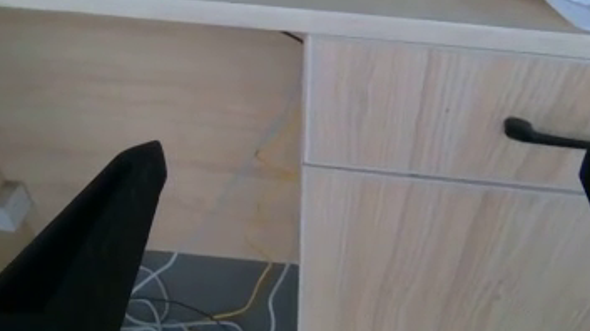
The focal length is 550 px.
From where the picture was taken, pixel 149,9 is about 414 millimeters away.
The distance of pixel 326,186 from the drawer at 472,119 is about 146 millimeters.
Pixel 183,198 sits 1265 millimeters from the camera.
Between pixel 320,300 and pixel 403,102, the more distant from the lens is pixel 320,300.
